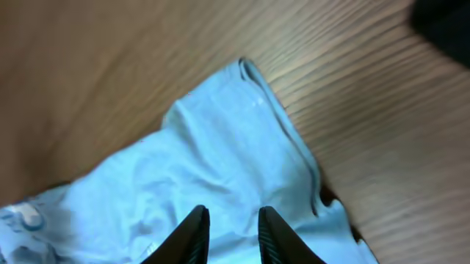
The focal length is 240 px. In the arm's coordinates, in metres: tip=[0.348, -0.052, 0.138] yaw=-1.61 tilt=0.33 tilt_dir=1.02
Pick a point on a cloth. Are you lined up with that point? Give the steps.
Cloth: pixel (225, 160)
Where the gripper would land: (277, 129)
Error right in the image ≈ -0.053 m
Error up in the image ≈ -0.038 m
Image right, in the arm's axes = (cos(yaw), sin(yaw)) = (cos(-1.61), sin(-1.61)) = (-0.039, -0.999)
Image up, in the arm's axes = (-sin(yaw), cos(yaw)) = (0.999, -0.039)
Move = error right · image right + error up · image up = -0.053 · (-0.039, -0.999) + (-0.038) · (0.999, -0.039) = (-0.036, 0.054) m
Goal = tip + move = (0.348, -0.052) + (-0.036, 0.054) = (0.312, 0.002) m
Length of the move = √((-0.036)² + 0.054²) = 0.065 m
Lined up (within 0.02 m)? 0.065 ≥ 0.02, so no
